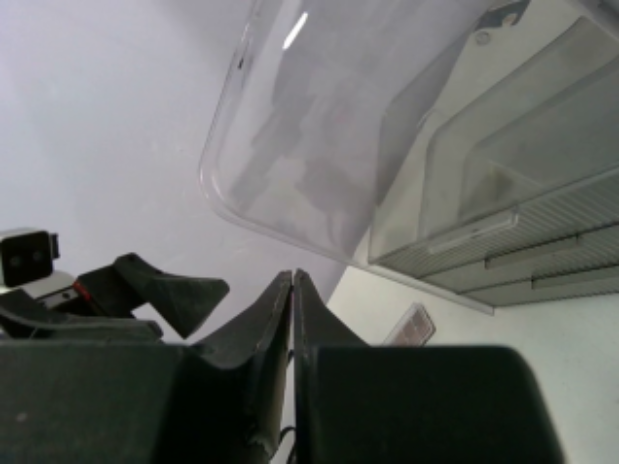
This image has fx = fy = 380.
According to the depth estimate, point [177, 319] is 34 centimeters from the camera.
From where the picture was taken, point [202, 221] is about 70 centimeters away.
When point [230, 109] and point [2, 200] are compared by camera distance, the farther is point [2, 200].
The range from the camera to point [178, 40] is 58 centimeters.
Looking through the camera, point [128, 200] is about 66 centimeters away.
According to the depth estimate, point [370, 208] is 37 centimeters from the camera.
